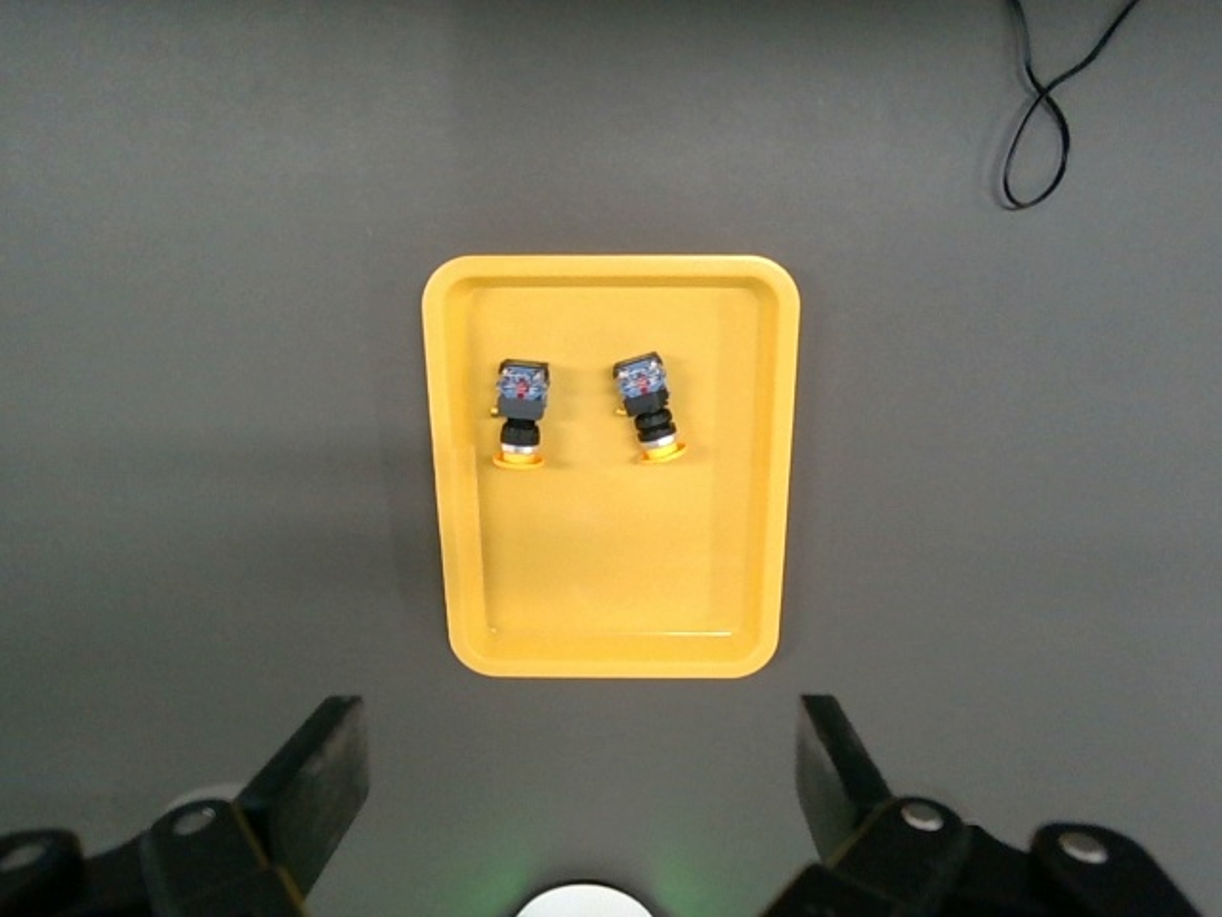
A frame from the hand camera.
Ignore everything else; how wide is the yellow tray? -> 26.5 cm
